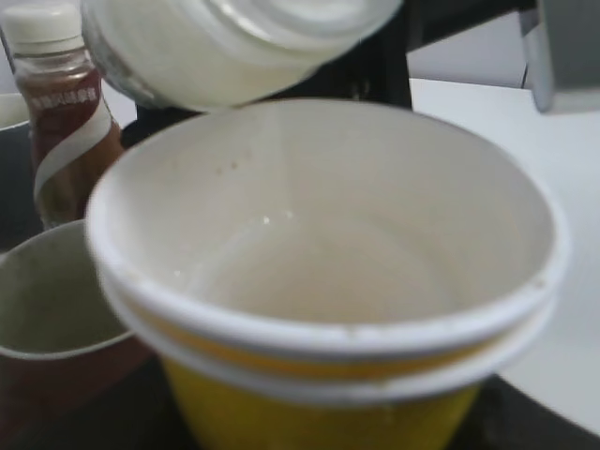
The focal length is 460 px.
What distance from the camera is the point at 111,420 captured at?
6.8cm

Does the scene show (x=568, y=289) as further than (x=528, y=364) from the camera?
Yes

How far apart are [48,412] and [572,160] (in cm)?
41.4

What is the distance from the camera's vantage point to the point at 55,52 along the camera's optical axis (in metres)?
0.208

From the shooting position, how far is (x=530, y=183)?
7.5 centimetres

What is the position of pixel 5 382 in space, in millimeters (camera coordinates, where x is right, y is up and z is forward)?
(-91, -53, 143)

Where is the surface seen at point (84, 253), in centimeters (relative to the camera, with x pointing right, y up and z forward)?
(-9.3, -1.9, 20.1)

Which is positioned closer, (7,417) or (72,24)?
(7,417)

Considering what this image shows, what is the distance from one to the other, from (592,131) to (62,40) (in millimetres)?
454

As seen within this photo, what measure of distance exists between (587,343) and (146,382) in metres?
0.229

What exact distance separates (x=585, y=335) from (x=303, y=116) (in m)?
0.213

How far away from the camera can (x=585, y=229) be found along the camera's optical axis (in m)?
0.313

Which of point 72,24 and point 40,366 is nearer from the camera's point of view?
point 40,366

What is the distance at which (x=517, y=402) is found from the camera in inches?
2.89

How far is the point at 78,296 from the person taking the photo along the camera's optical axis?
203mm

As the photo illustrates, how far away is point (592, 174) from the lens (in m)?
0.376

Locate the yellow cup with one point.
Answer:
(327, 272)

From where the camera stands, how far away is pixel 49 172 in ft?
0.750
